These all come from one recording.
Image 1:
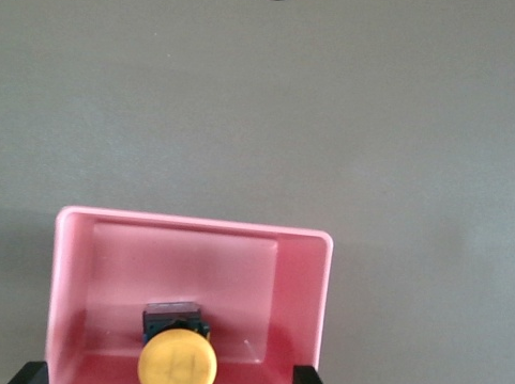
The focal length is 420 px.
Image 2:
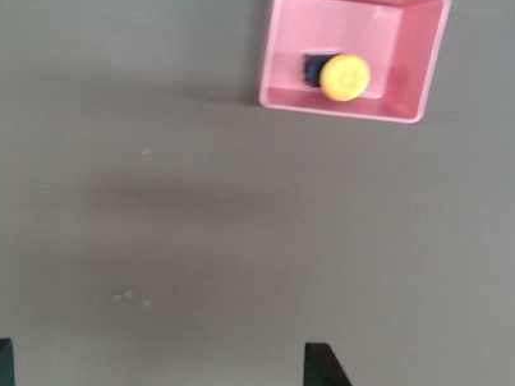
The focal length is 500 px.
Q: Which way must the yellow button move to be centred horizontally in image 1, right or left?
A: right
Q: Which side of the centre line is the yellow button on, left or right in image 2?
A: right
